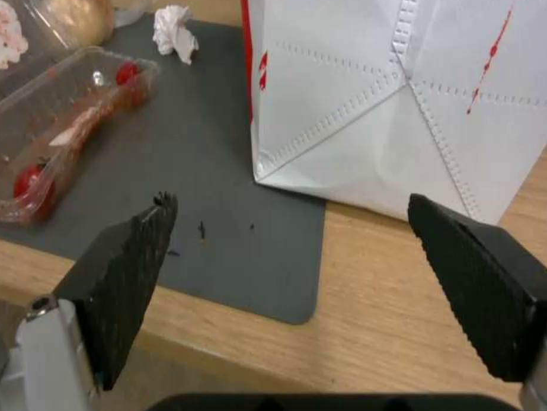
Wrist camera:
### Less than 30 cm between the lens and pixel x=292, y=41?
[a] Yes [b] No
[a] Yes

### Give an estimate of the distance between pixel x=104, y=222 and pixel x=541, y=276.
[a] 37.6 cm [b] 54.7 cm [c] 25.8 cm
[c] 25.8 cm

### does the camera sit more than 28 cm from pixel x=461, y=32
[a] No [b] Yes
[a] No

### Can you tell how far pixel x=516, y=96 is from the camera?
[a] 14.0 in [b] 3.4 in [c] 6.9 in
[c] 6.9 in

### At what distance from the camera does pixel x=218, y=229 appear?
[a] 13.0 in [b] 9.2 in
[b] 9.2 in

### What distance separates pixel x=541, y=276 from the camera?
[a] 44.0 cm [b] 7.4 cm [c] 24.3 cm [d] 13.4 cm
[b] 7.4 cm

